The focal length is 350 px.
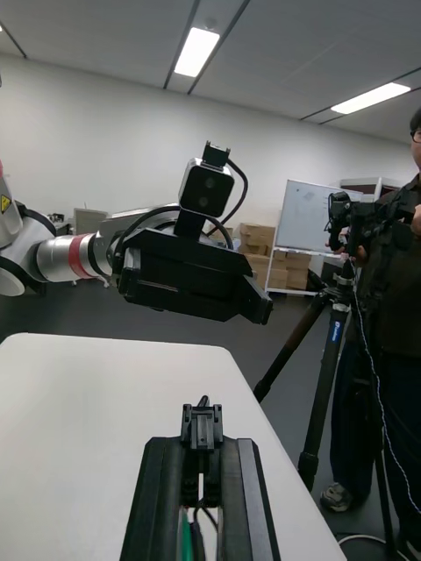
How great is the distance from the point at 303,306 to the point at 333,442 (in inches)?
134.91

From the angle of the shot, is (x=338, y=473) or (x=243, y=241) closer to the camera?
(x=338, y=473)

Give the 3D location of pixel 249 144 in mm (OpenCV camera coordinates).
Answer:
(669, -2095, 5241)

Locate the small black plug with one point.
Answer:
[200, 427]

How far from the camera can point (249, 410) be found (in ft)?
2.869

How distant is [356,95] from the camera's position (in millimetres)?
4191

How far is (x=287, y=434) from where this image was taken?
6.693 ft

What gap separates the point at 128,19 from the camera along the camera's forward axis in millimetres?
3354

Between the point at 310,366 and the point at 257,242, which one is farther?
the point at 257,242

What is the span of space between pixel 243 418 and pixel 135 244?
2.231ft

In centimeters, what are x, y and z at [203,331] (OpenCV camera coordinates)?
(-1.7, 50.2, 344.6)

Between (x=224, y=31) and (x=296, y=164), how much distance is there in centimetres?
254.3

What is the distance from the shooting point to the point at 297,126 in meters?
5.335

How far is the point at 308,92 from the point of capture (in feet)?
14.181

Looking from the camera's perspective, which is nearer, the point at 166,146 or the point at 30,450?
the point at 30,450

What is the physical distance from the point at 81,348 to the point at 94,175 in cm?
432.5

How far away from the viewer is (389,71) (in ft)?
11.538

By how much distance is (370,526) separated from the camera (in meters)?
1.461
